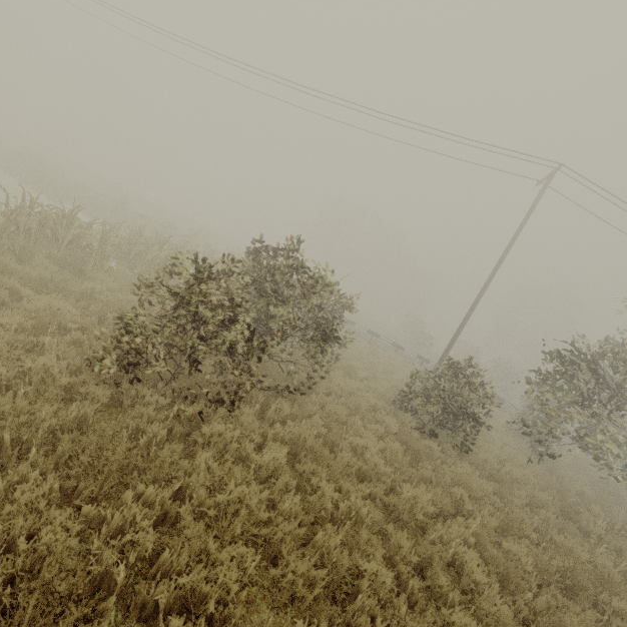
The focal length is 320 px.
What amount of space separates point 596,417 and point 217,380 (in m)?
10.8

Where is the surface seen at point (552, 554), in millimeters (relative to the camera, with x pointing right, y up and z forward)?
(5070, -5106, 6756)

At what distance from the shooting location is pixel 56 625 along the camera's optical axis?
2335mm

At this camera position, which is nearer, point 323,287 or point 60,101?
point 323,287

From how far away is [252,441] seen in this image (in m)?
5.92

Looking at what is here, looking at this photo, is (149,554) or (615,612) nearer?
(149,554)

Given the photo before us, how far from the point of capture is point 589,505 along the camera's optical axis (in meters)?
10.9

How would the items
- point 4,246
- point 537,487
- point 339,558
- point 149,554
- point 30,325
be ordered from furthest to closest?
point 537,487 → point 4,246 → point 30,325 → point 339,558 → point 149,554

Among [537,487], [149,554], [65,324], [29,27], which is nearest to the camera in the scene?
[149,554]

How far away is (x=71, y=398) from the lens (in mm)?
4976

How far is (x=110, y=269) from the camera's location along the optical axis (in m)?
10.2

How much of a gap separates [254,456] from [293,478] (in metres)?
0.81

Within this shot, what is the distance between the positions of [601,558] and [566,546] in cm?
107

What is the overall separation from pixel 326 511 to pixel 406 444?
399 cm

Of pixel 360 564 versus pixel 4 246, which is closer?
pixel 360 564

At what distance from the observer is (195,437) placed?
495 cm

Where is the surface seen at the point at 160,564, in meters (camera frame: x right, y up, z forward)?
(-1.48, -2.44, 3.12)

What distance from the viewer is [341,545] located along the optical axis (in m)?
4.34

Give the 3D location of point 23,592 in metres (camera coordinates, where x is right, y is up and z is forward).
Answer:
(-2.13, -2.06, 2.36)

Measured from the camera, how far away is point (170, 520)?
3.70m
